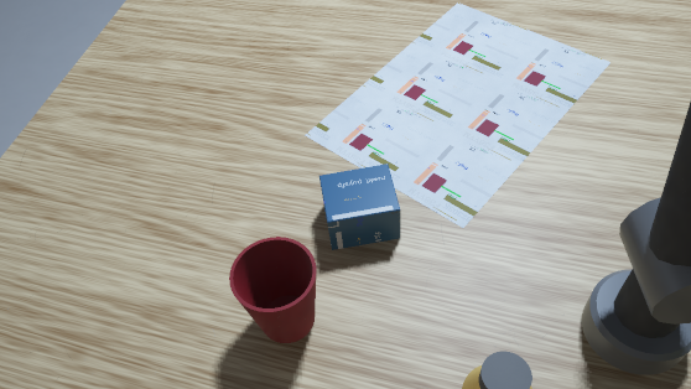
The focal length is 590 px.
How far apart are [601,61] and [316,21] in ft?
1.164

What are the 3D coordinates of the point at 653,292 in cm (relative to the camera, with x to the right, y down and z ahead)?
(20.2, 6.5, 39.1)

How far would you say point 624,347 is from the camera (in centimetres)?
45.1

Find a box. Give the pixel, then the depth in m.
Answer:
(360, 206), 0.540 m

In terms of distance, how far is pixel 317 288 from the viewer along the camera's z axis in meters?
0.543

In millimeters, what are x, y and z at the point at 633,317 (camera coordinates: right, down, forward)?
(217, 93, 446)

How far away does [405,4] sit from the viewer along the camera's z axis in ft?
2.647

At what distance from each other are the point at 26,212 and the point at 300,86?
337 mm

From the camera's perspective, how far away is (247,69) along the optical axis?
2.454ft

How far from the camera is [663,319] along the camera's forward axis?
40.4 centimetres

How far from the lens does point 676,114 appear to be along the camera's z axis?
2.115 feet

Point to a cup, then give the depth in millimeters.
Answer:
(276, 285), 523 millimeters

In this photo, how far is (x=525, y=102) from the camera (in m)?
0.674

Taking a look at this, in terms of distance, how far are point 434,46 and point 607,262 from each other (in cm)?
34.5

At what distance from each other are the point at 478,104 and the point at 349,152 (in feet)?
0.518

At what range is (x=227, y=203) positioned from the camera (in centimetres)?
61.4
